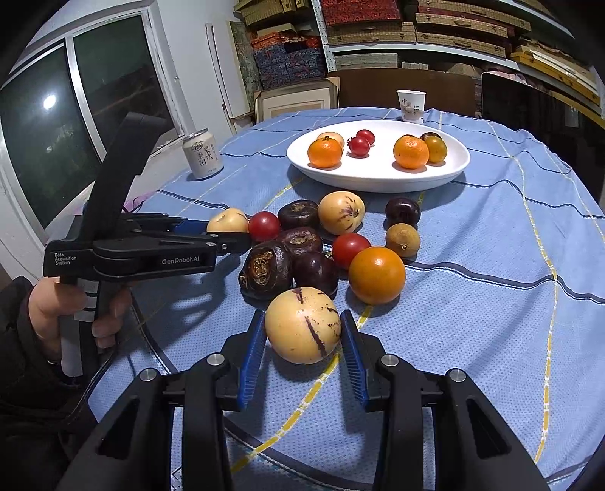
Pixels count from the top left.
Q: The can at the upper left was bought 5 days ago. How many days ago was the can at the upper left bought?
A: 5 days ago
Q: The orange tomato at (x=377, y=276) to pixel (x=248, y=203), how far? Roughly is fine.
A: ~209 millimeters
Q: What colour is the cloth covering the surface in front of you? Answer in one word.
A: Blue
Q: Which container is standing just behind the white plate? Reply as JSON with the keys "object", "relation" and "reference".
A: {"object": "paper cup", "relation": "behind", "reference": "white plate"}
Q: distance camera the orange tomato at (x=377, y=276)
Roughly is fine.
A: ~135 millimeters
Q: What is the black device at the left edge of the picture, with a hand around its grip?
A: A hand-held gripper
